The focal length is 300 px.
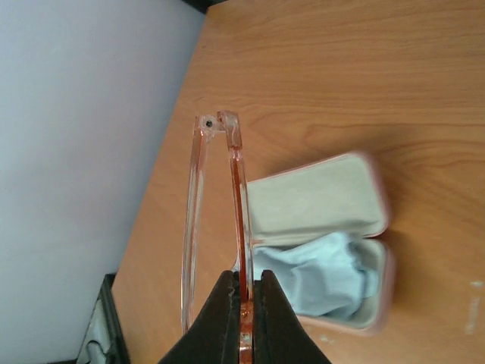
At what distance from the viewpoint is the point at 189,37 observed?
2.318 feet

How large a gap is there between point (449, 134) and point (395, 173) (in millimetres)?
46

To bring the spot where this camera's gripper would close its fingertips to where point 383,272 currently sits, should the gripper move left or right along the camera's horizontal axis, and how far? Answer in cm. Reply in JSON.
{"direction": "right", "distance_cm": 10.0}

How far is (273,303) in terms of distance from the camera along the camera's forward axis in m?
0.069

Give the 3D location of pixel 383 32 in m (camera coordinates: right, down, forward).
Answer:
(0.133, -0.140, 0.278)

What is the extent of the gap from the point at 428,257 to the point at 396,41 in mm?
188

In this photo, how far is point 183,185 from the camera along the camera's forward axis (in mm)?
544

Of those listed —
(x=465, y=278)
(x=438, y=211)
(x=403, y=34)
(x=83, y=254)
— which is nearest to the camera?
(x=465, y=278)

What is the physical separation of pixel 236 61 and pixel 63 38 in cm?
37.3

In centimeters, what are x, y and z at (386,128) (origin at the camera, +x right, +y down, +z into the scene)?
(12.5, -4.6, 25.5)

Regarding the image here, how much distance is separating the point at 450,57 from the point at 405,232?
14.0cm

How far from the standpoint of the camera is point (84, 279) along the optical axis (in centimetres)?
77.4

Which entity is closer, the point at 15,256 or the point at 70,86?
the point at 70,86

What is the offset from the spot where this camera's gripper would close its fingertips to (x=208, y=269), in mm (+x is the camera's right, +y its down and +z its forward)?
(-49, 94, 326)

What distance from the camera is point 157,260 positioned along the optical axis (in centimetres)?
56.4

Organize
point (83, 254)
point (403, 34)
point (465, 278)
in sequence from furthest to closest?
point (83, 254) → point (403, 34) → point (465, 278)

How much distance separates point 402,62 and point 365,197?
12.5 centimetres

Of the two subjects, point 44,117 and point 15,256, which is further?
point 15,256

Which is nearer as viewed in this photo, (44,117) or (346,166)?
(346,166)

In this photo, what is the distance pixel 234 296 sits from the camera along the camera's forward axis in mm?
74

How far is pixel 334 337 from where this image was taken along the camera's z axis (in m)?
0.251

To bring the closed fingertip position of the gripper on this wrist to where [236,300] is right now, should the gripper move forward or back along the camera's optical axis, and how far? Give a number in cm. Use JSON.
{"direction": "back", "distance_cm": 2.3}

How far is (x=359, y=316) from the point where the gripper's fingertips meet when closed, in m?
0.154

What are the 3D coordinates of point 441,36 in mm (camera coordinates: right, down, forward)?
(159, -115, 234)

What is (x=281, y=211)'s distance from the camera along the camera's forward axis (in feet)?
1.022

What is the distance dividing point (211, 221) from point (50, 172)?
442 millimetres

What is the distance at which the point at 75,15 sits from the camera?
23.05 inches
